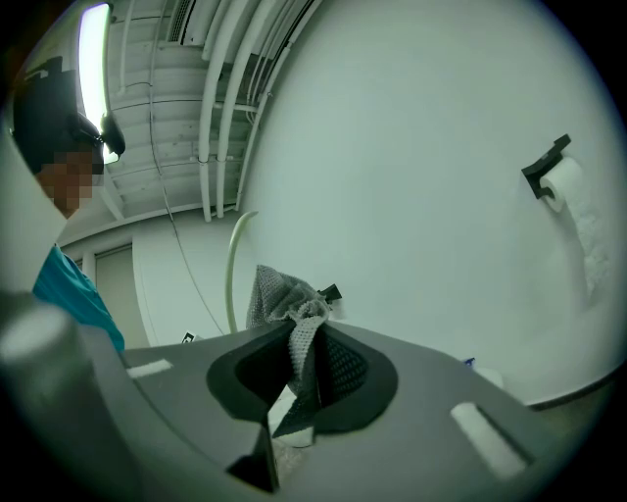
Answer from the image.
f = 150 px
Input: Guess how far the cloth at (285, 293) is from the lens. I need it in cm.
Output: 10.5 centimetres
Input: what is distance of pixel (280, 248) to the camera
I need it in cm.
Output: 127.9 centimetres
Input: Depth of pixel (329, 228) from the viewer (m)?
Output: 0.813 metres
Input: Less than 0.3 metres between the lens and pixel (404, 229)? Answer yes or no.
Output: no
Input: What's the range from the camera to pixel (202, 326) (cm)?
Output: 125.2 centimetres
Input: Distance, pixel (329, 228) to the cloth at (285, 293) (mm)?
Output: 731 millimetres
